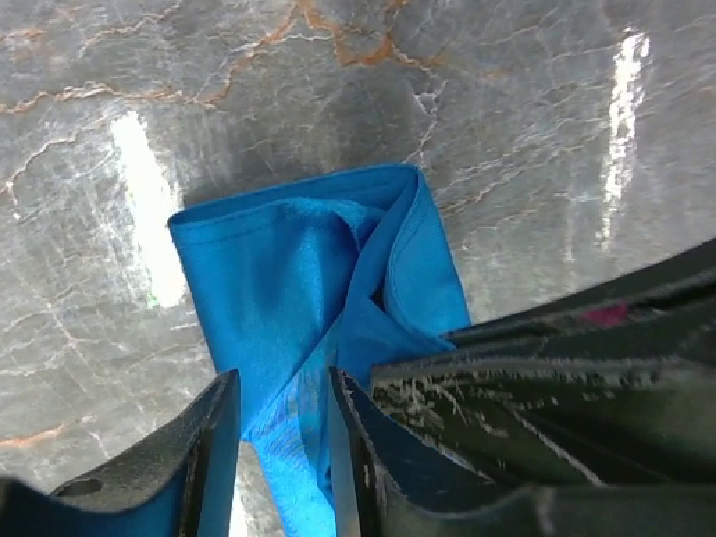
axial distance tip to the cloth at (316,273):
0.031 m
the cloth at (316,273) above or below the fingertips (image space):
above
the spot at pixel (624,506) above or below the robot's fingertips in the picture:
below
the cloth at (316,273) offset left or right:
right: 0.010 m
